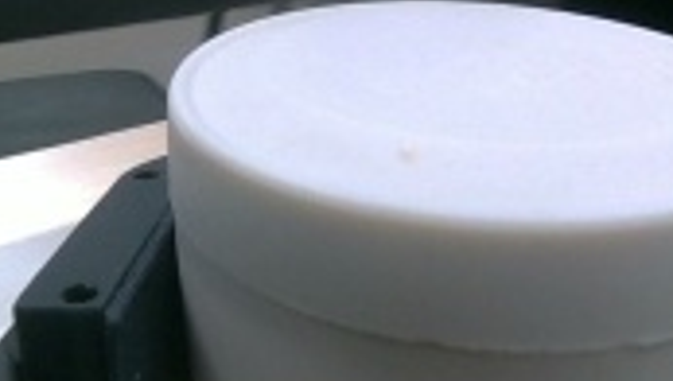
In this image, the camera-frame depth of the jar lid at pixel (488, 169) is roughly 61 mm.
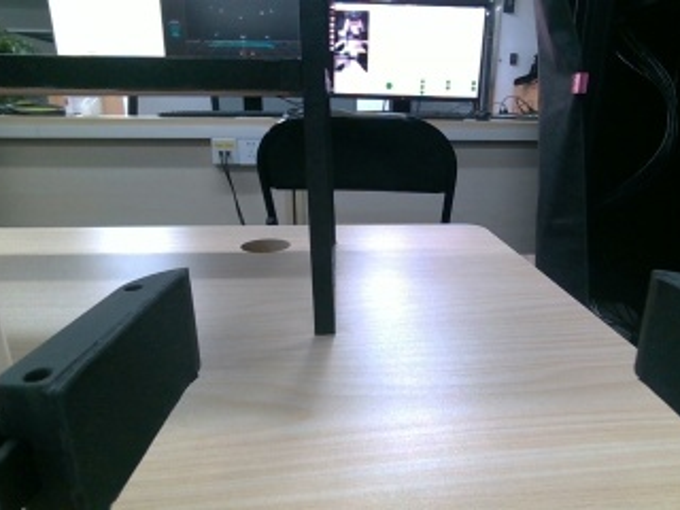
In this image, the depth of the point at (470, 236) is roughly 536 mm.
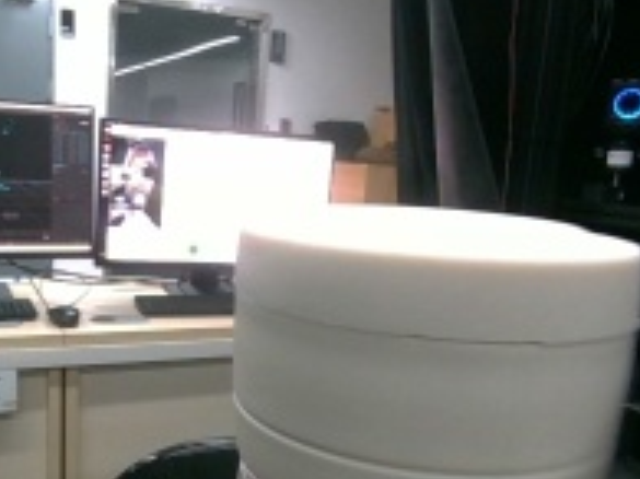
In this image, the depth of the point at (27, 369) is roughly 1234 mm.
